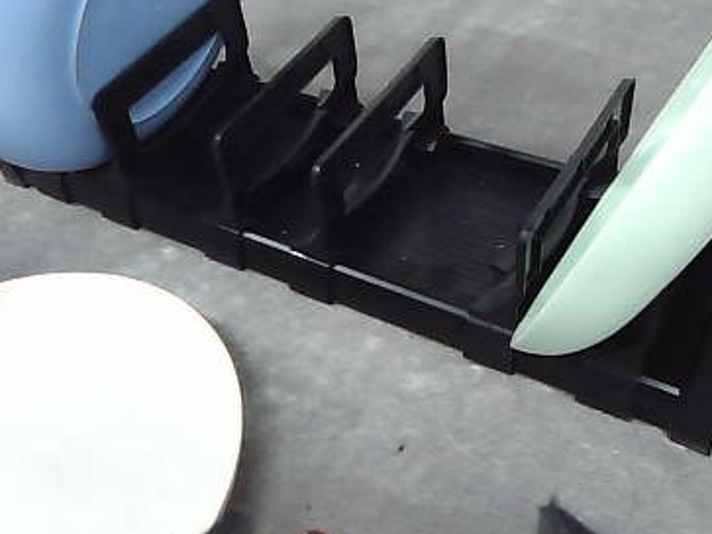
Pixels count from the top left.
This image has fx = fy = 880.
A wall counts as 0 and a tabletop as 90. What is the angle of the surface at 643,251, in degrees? 1 deg.
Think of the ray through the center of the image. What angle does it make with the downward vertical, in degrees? 45 deg.
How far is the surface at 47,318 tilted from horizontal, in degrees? 44 deg.
